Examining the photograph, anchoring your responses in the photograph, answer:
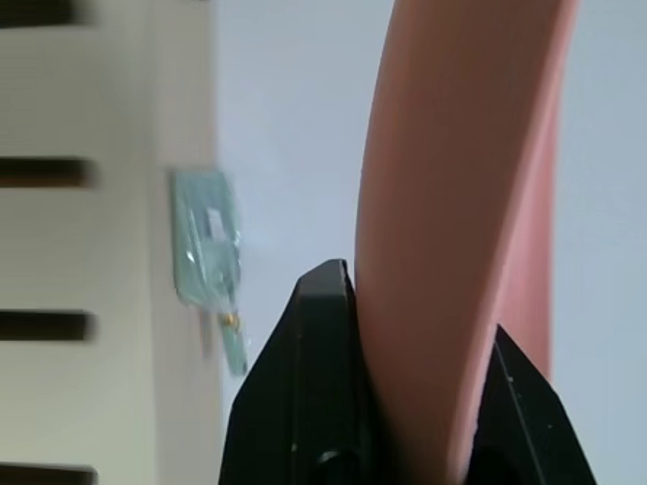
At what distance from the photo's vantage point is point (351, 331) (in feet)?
0.23

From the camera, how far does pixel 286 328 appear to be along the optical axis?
0.07 m

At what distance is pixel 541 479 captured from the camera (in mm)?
58

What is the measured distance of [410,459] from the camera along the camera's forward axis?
6.4 centimetres

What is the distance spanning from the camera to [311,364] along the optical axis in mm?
65

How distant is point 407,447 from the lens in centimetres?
6.4

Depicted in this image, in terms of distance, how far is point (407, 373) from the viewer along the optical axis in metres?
0.06

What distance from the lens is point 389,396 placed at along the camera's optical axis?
0.07 meters

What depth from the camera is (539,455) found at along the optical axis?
59 millimetres

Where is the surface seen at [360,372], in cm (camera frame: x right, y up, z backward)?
(0.4, -1.5, -6.8)
